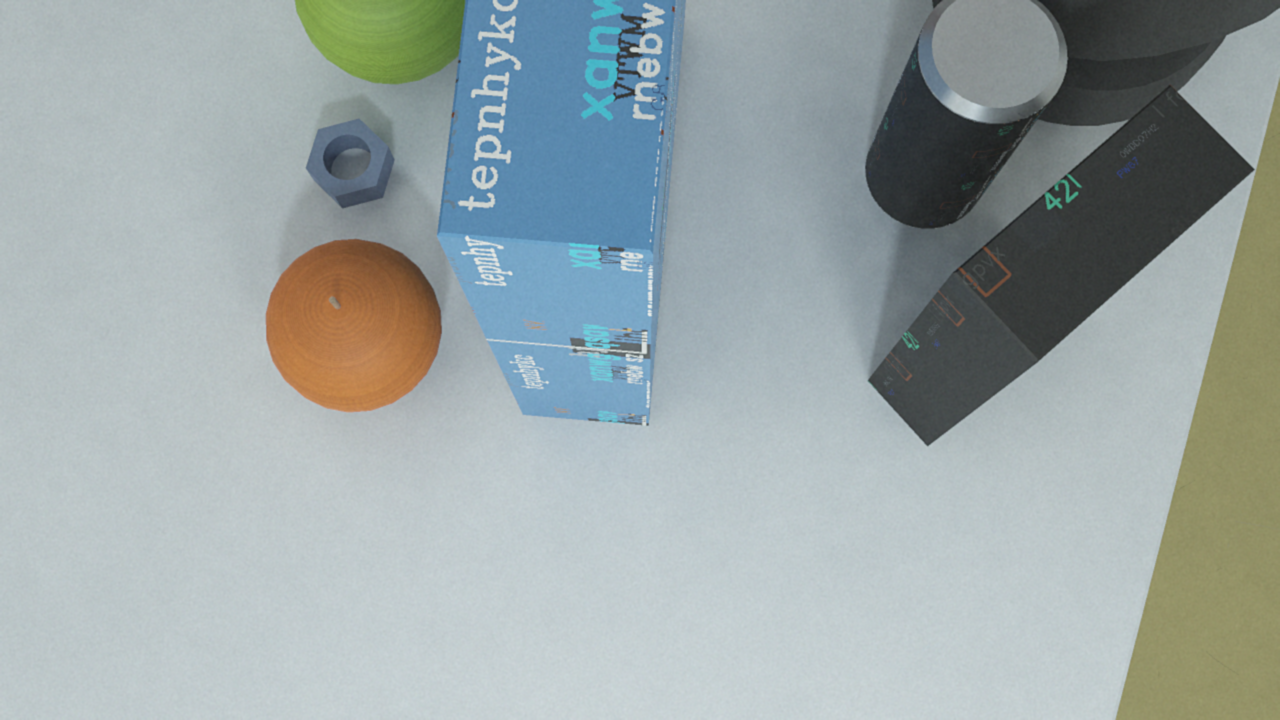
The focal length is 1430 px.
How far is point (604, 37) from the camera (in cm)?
36.8
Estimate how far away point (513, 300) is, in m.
0.42
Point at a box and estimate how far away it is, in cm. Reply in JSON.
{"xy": [565, 194], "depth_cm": 36.0}
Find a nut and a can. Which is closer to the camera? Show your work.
Nut: at (340, 143), depth ~ 63.2 cm
Can: at (963, 107), depth ~ 50.5 cm
Compare the depths: 50.5 < 63.2
Closer to the camera: can
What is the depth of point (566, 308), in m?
0.42
